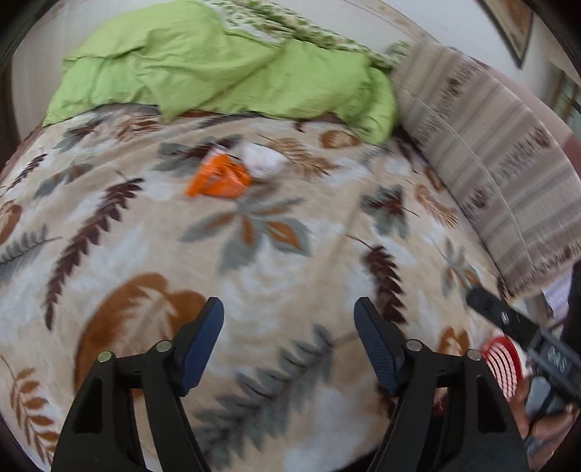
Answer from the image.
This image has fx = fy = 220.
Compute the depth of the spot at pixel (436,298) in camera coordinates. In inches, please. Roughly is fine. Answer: The depth is 10 in.
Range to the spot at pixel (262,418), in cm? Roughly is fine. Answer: 14 cm from the camera.
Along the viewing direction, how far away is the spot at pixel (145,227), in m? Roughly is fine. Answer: Somewhere near 0.22 m.
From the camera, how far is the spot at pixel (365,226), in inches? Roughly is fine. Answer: About 13 in from the camera.
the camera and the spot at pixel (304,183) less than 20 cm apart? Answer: no
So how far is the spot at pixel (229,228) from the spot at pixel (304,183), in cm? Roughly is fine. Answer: It's about 16 cm.
